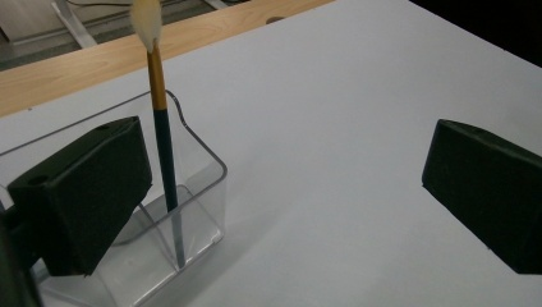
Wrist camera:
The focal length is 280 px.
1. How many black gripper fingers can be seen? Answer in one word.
Two
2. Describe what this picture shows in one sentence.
A brush stands bristles-up in a clear container on a white surface, with the black fingers of a gripper on either side of the view.
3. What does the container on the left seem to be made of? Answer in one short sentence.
It seems to be made of clear plastic.
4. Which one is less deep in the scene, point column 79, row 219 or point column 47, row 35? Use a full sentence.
Looking at point column 79, row 219 and point column 47, row 35, the camera sits closer to point column 79, row 219.
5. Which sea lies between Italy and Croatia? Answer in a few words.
The Adriatic Sea
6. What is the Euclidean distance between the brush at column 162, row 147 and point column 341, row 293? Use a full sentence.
The distance of the brush at column 162, row 147 from point column 341, row 293 is about 15.6cm.
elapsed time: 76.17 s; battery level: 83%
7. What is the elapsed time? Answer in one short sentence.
The elapsed time is 76.17 s.
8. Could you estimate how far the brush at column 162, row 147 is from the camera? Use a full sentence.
The estimated depth of the brush at column 162, row 147 from the camera is 15.5cm.
